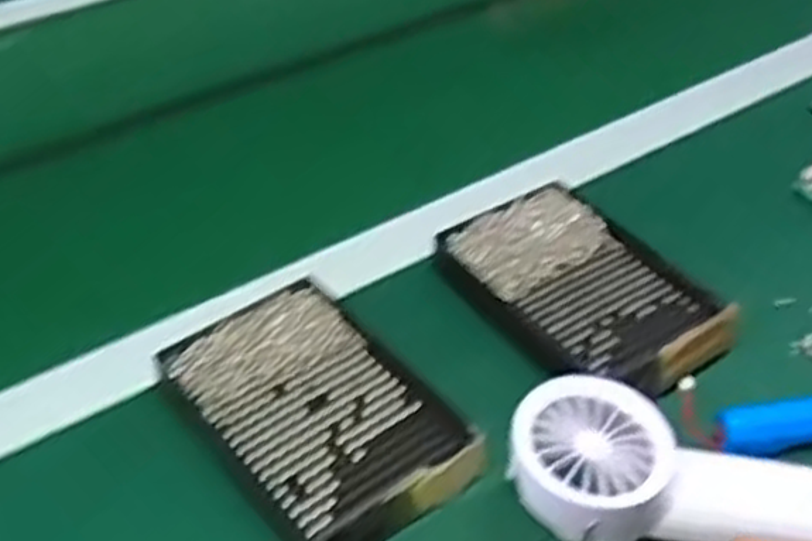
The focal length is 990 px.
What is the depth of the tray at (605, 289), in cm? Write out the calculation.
Opposite edges: (470, 217), (692, 374)
True size ≈ 13.9 cm
Size in the image = √((692 − 470)² + (374 − 217)²) = 272 px
Distance from the camera = focal length × true size / size in the image = 990 × 13.9 / 272 = 50.6 cm
